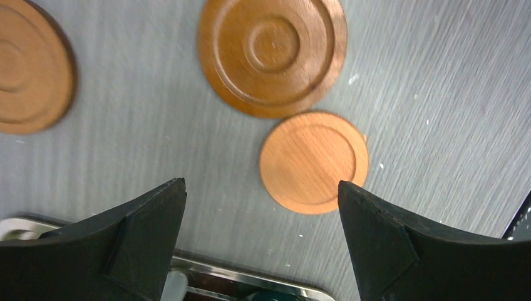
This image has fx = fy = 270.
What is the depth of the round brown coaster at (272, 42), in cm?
20.1
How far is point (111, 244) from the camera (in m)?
0.078
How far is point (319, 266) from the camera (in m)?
0.259
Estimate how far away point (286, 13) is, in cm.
19.3
